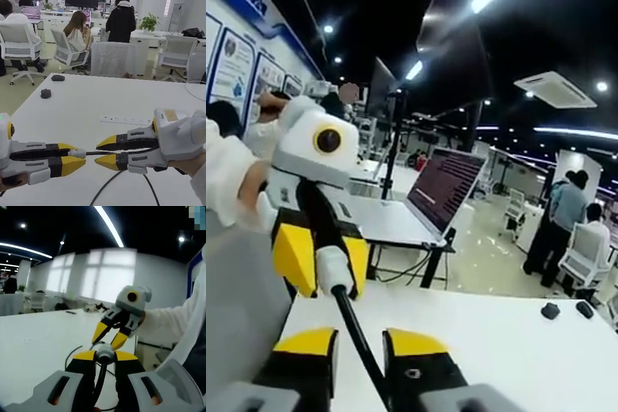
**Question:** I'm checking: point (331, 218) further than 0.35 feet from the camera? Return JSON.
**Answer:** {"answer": true}

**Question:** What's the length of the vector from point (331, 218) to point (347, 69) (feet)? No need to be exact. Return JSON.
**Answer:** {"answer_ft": 17}

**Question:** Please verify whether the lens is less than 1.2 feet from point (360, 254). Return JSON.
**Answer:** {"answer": true}

